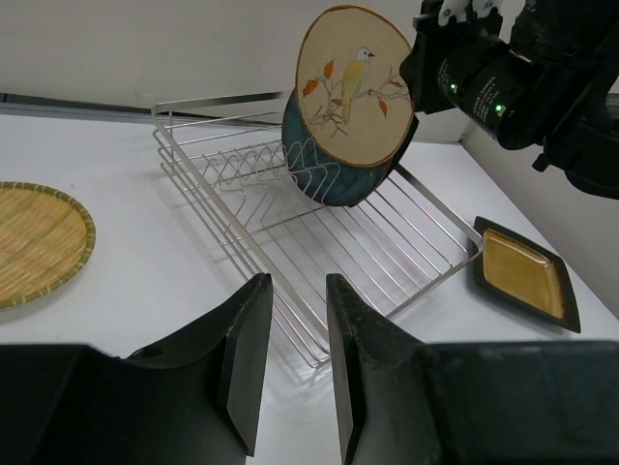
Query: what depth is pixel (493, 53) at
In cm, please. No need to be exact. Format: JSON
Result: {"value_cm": 29}
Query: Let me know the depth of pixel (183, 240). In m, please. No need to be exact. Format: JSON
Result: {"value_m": 0.50}
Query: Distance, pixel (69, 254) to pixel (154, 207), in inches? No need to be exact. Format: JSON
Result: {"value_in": 5}
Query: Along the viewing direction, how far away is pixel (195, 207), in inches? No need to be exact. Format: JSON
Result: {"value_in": 21}
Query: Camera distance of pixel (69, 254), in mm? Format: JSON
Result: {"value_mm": 417}
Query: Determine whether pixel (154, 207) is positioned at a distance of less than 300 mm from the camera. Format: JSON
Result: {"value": false}
